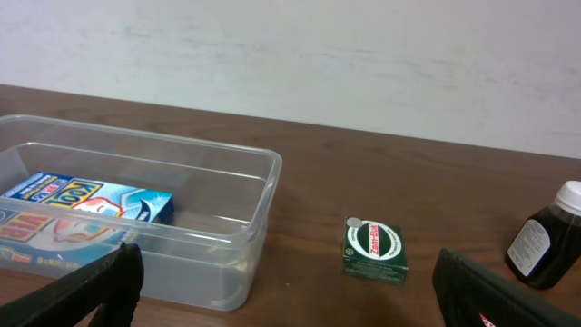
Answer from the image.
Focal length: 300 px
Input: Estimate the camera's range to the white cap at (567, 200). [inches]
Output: 10.5 inches or so.
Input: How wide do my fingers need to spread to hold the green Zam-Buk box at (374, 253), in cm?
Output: I'd estimate 6.1 centimeters.
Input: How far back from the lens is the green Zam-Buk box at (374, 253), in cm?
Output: Around 29.1 centimeters.
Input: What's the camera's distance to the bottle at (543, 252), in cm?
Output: 28.3 centimeters.
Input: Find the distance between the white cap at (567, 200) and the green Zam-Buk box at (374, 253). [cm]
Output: About 18.0 centimeters apart.
